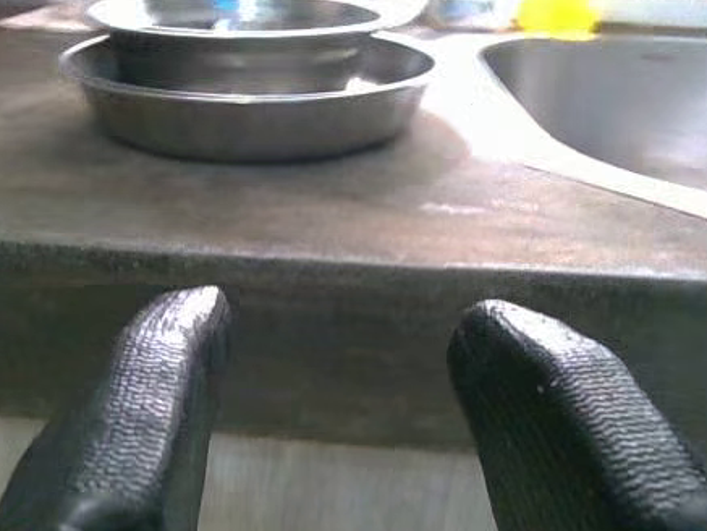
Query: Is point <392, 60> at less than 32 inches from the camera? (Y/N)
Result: Y
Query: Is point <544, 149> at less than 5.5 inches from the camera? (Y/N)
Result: N
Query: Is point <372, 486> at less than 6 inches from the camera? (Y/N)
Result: N
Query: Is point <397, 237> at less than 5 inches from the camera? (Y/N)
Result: N
